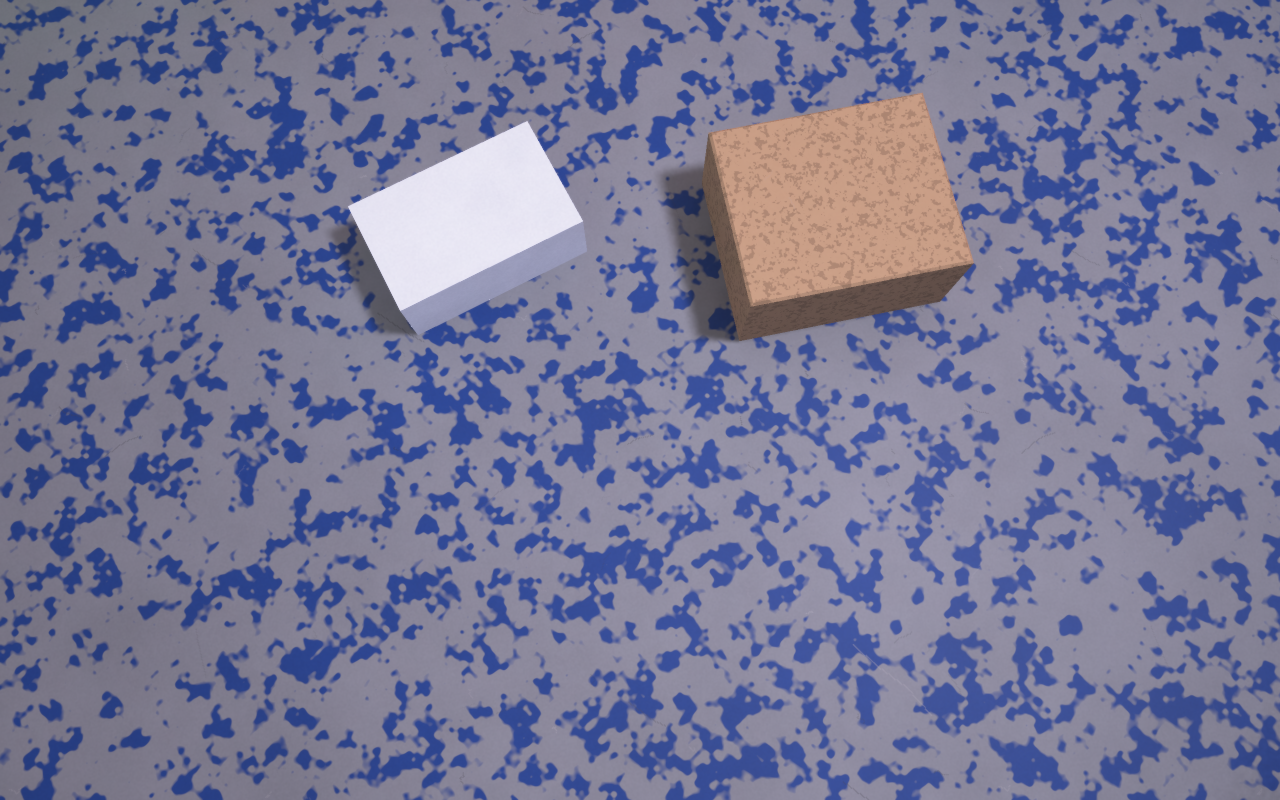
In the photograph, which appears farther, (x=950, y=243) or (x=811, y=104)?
(x=811, y=104)

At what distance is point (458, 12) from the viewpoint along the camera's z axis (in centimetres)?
34.4

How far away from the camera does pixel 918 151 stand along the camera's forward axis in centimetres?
29.3

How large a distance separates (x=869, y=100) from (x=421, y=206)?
0.154m

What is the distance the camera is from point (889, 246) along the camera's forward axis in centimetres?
28.6

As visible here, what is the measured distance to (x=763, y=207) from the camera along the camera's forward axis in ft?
0.949

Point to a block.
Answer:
(470, 228)

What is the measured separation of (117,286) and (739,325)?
7.88 inches

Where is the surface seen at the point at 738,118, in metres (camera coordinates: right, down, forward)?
(0.033, -0.095, 0.335)

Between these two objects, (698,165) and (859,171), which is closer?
(859,171)

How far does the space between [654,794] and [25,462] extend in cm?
21.7

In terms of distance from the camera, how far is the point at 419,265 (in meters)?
0.297

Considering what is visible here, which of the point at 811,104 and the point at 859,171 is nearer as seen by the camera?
the point at 859,171

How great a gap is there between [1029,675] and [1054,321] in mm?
110

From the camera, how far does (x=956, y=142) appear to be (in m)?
0.333

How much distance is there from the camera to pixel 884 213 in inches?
11.37

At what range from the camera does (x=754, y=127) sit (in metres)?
0.295

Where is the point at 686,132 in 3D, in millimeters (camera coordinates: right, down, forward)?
(16, -90, 334)
